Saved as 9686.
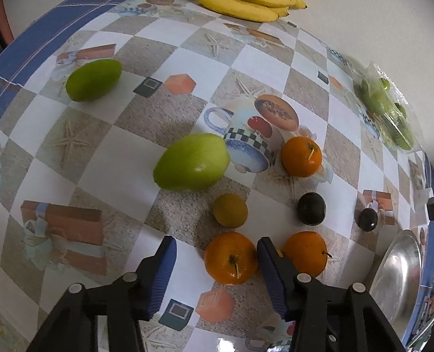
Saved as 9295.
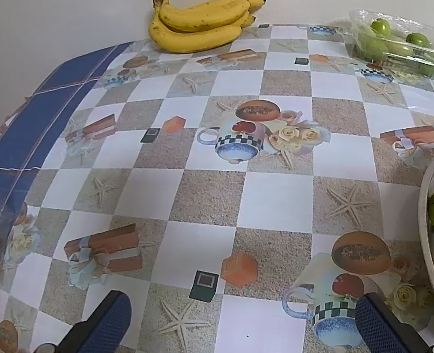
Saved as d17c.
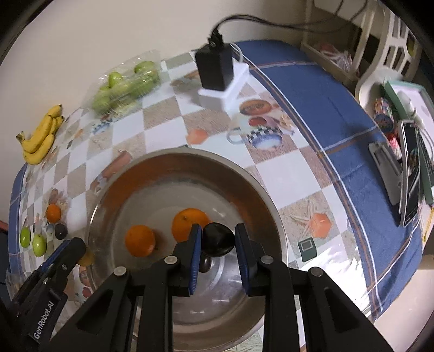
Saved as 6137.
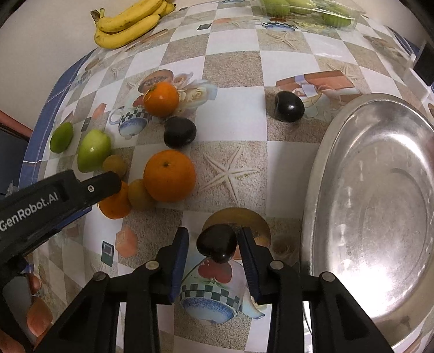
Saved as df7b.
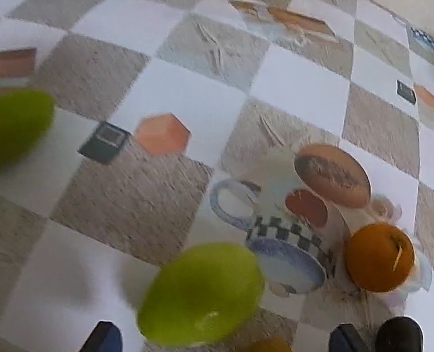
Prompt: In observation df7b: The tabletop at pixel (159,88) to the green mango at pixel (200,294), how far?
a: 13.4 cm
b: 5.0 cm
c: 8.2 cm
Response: a

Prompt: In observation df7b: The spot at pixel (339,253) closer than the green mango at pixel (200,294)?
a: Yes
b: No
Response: b

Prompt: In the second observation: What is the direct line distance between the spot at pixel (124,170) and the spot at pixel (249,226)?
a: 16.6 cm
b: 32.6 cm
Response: a

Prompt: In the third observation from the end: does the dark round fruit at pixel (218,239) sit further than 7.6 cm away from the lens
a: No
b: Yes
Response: b

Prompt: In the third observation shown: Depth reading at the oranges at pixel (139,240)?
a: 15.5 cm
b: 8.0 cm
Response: a

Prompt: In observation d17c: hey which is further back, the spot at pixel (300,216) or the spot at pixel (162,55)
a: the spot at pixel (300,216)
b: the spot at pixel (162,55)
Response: b

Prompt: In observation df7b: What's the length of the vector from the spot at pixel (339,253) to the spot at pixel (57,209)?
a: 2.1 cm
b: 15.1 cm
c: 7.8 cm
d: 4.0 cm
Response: b

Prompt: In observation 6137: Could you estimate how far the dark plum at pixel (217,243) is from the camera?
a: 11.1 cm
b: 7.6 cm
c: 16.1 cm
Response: a

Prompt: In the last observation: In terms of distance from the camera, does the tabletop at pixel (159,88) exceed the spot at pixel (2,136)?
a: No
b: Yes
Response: b

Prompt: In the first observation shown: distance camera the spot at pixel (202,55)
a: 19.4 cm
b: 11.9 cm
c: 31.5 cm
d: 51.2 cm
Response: a

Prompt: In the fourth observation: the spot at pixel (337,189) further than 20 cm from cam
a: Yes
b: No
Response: b

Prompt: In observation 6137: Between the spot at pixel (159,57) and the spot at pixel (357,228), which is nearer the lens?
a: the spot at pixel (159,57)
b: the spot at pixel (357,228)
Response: b

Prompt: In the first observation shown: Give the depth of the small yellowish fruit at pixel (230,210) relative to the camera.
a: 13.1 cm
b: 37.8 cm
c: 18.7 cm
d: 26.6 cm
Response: a

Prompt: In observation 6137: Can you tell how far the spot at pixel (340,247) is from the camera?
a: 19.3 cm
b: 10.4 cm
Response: b

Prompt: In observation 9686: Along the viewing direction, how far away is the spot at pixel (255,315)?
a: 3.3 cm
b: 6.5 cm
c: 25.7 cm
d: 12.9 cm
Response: d

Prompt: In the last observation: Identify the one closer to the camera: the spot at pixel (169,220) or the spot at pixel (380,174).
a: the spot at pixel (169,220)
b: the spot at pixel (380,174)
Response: a

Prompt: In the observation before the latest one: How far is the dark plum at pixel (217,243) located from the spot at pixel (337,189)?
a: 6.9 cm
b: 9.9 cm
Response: b

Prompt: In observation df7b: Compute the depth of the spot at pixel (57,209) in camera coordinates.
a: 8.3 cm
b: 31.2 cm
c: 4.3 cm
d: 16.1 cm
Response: d

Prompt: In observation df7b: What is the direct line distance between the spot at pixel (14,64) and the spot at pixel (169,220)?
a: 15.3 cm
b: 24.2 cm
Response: a

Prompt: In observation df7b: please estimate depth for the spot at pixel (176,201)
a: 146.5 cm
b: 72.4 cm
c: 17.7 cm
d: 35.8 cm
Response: c

